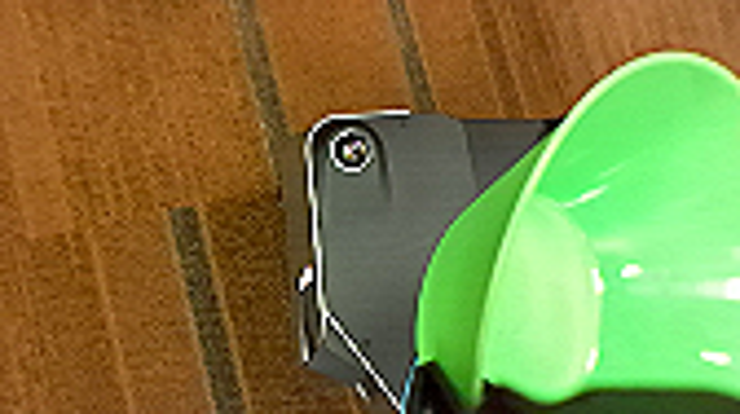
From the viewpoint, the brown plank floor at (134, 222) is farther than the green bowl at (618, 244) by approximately 50.7 cm.
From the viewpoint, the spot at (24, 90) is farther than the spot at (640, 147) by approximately 50.3 cm.
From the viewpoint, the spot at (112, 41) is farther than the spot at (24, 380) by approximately 9.5 cm.
